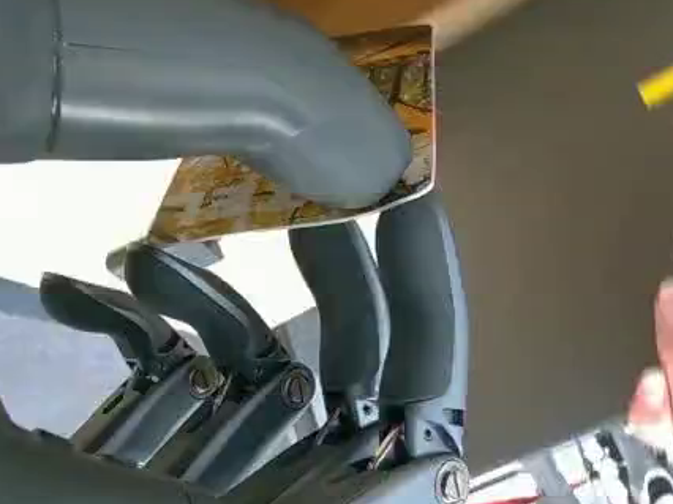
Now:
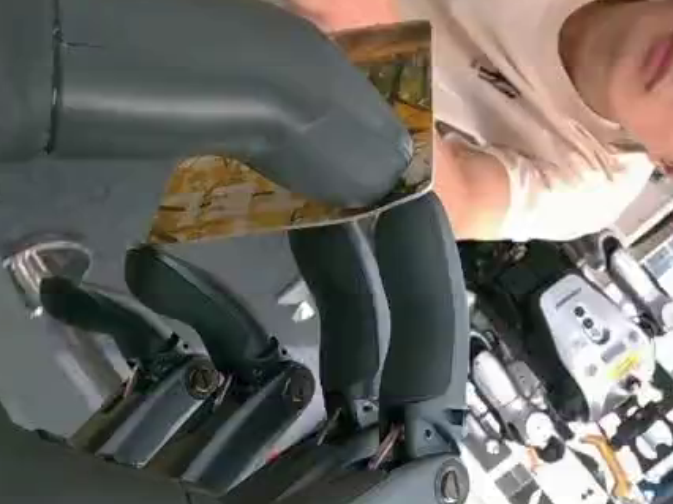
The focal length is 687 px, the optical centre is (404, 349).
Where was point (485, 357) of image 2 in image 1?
[667, 501]
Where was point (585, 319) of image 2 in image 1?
out of view
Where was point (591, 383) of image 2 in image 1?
out of view
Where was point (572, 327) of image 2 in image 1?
out of view
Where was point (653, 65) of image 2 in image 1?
out of view
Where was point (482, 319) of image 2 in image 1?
out of view
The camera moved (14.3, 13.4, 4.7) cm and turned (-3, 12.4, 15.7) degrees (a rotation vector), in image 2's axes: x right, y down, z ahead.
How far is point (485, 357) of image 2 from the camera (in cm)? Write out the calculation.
Match in image 1: (667, 501)
Lens distortion: small
Without the rotation = (667, 501) rotated by (3, -12.4, -15.7) degrees = (531, 404)
Parallax in y = 404 - 357 = 47 px
Pixels from centre = 404 - 349 = 55 px
Depth = (focal length · move down - pixels from centre · move ahead) / parallax = (687 · 13.4 - 55 · 4.7) / 47 = (9205.8 - 258.5) / 47 = 8947.3 / 47 = 190.4 cm
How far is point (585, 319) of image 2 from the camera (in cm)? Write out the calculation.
Match in image 1: out of view, so can't triangulate
Depth ≈ 192.2 cm
